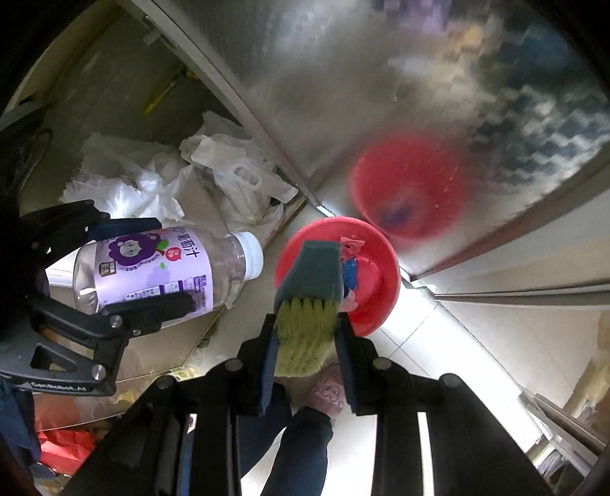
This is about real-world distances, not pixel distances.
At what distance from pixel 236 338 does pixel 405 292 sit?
49.5cm

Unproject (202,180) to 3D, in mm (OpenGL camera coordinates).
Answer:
(-209, 153, -396)

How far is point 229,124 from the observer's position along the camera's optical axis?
32.7 cm

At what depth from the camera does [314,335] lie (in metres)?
0.101

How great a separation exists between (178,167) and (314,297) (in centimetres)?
38.6

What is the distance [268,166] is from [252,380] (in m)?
0.406

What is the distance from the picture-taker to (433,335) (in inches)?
19.67

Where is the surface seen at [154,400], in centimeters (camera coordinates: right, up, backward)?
(-5.0, -4.7, -5.1)

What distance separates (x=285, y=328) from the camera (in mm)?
102

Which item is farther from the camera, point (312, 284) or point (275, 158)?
point (275, 158)

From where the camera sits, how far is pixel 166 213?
31.5cm

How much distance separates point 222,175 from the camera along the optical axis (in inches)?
15.14

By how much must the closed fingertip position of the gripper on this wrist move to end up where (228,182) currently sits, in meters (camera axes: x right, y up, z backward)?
(-0.154, 0.180, -0.270)

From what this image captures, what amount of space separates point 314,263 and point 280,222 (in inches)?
16.25

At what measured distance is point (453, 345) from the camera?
0.479 m

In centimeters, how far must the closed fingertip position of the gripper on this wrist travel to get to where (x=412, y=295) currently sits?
48.1

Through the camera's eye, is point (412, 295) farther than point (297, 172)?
Yes

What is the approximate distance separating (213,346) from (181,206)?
491 mm

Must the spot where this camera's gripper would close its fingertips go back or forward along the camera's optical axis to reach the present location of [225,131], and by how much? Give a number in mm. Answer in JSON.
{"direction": "forward", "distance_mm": 206}

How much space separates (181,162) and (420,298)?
61.7 centimetres

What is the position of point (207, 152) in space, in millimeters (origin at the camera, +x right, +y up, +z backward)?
(-179, 187, -346)

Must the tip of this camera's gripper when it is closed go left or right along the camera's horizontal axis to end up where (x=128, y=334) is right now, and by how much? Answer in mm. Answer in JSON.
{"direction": "left", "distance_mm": 116}

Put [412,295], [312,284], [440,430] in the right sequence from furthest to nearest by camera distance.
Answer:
[412,295]
[312,284]
[440,430]

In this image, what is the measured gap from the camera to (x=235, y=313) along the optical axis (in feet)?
2.083

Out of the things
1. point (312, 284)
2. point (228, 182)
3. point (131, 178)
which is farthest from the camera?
point (228, 182)

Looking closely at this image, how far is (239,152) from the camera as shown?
36.8 centimetres

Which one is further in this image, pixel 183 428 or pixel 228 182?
pixel 228 182
